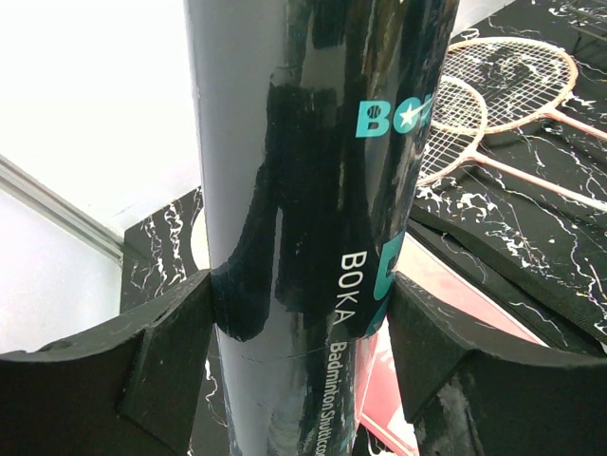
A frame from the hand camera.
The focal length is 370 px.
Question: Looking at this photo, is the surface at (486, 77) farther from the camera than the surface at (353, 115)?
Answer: Yes.

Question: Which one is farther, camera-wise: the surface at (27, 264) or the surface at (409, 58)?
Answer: The surface at (27, 264).

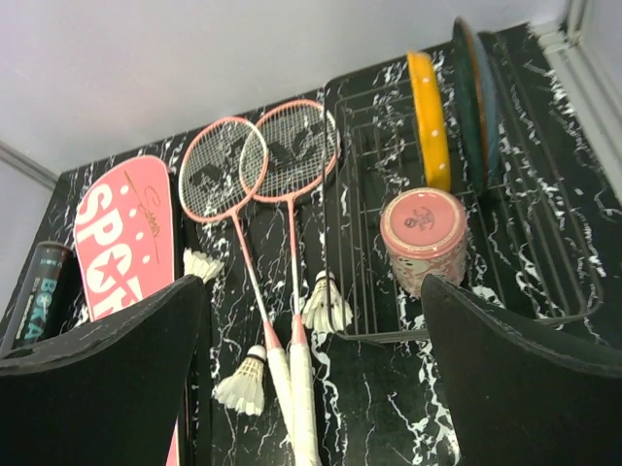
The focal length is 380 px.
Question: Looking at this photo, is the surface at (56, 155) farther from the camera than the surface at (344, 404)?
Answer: Yes.

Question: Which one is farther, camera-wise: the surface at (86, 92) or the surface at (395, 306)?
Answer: The surface at (86, 92).

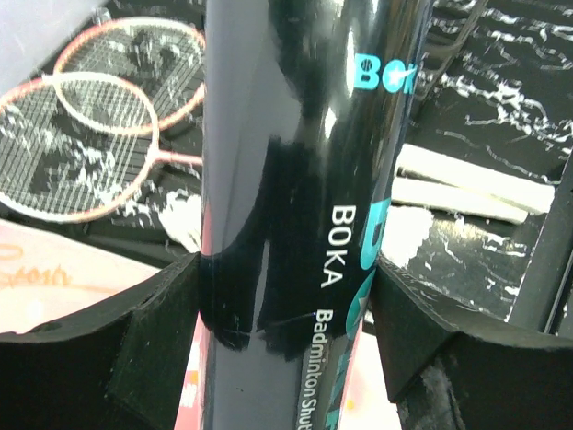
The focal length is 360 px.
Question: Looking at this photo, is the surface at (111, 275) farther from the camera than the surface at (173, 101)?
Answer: No.

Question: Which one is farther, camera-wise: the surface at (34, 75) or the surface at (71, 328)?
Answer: The surface at (34, 75).

